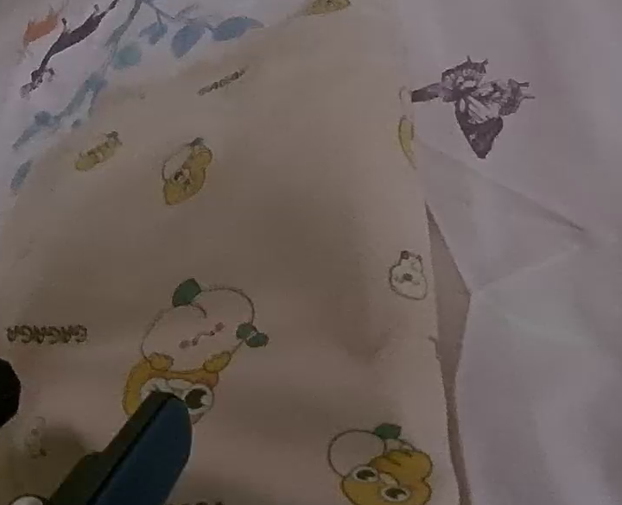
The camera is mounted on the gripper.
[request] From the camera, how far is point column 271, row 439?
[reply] 12.9 cm
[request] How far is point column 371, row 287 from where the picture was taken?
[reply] 14.2 cm
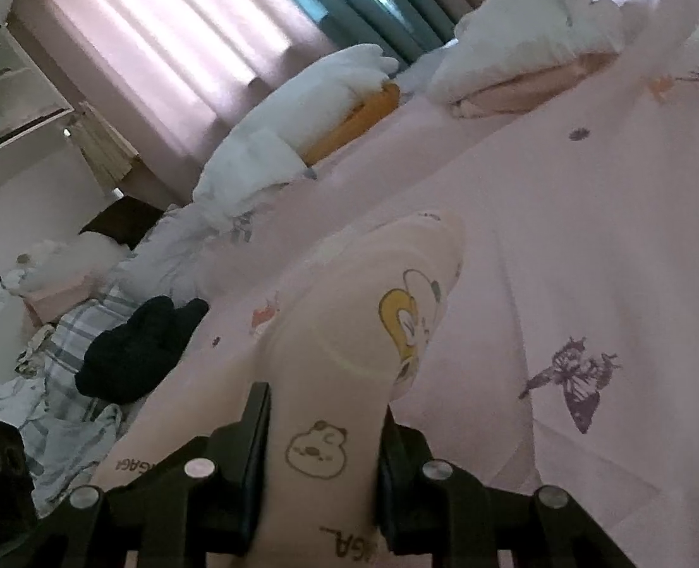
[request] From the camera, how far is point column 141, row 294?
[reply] 94.0 cm
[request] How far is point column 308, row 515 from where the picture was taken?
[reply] 8.0 cm
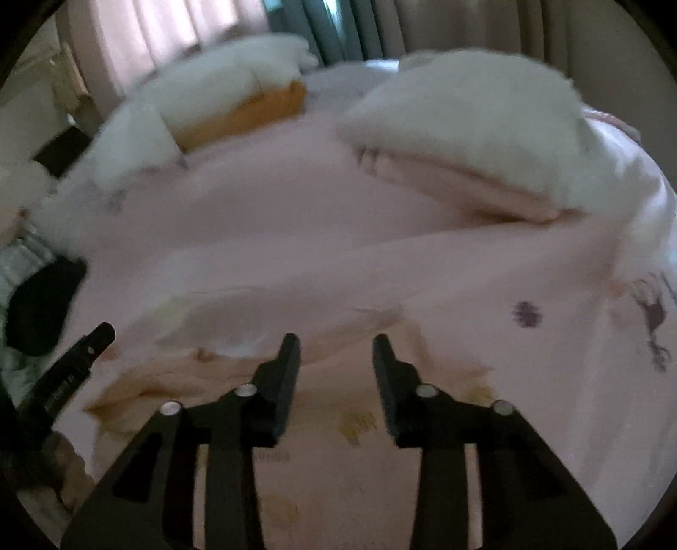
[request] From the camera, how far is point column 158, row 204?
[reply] 34.8 cm
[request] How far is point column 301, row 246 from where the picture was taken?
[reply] 24.8 cm
